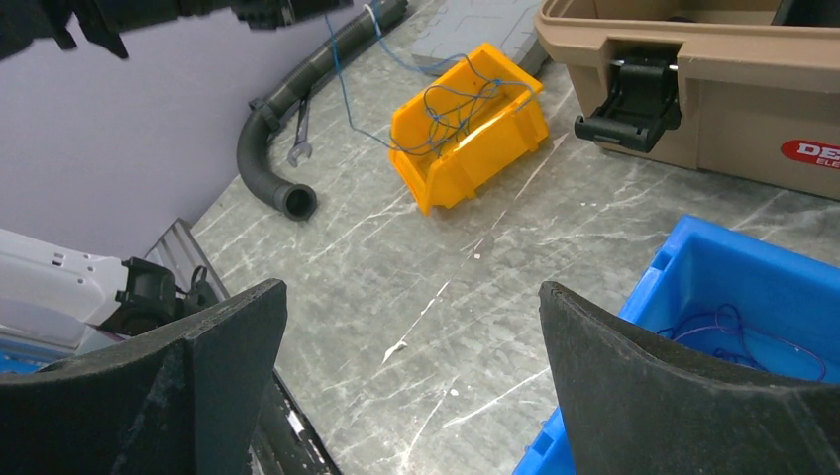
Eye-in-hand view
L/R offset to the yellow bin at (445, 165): 23 millimeters right.
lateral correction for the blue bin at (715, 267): Right.
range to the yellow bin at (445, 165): 449 millimeters.
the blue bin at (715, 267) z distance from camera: 282 millimeters.
